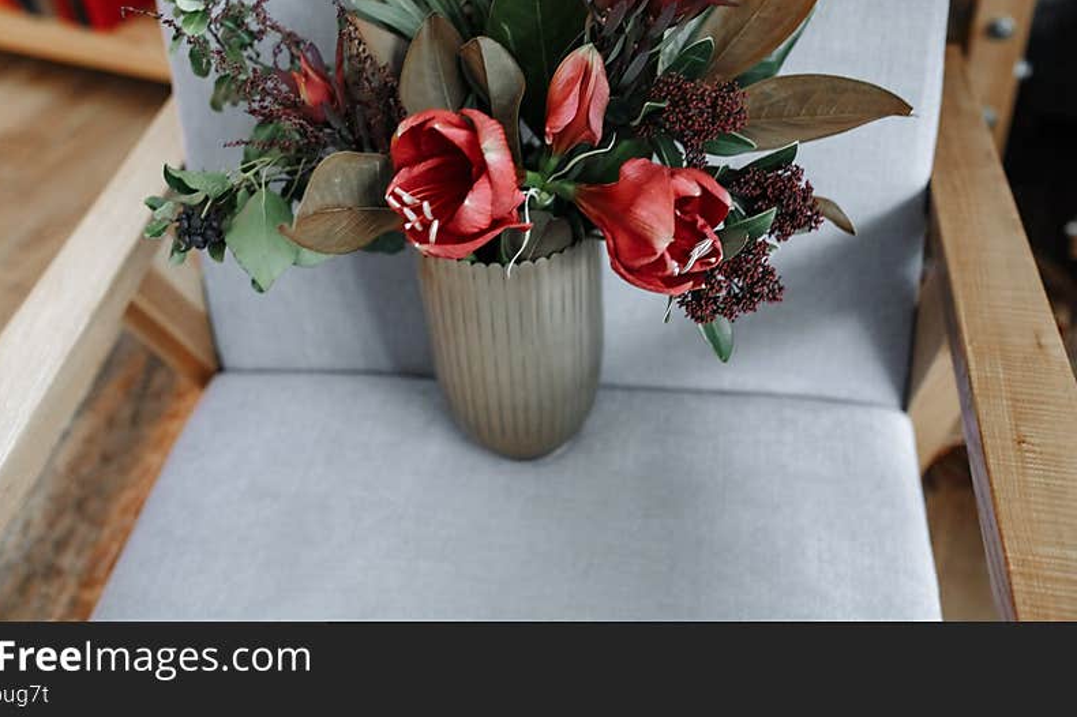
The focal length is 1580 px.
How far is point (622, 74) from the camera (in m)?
1.02
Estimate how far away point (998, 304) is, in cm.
113.2
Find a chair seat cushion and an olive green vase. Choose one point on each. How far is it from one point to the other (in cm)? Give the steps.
Chair seat cushion: at (539, 522), depth ≈ 121.7 cm
Olive green vase: at (517, 345), depth ≈ 114.4 cm
Offset in the image plane ≈ 14.1 cm
Depth offset = 121.7 - 114.4 = 7.3 cm
Distance = √(offset in the image plane² + depth offset²) = √(14.1² + 7.3²) = 15.9 cm
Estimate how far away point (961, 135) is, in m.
1.28
